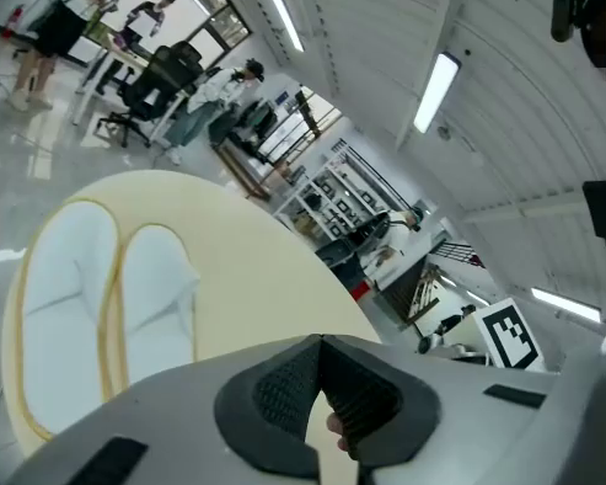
**Verify: pixel (266, 225) has smaller depth from the camera than pixel (365, 123). Answer yes or no.**
Yes.

**I'd like the distance from the camera to pixel (412, 150). [feet] Just the number.**
10.3

**Can you tell how far pixel (459, 176) is from the camera (feet)? Just the number.**
8.0

**If I drew a straight line from pixel (266, 225) to pixel (365, 123), how long would it be (feet)? Just the number.**
13.5

**how much deeper in the frame is pixel (425, 182) than pixel (416, 129)
[feet] Just the number.**
2.3

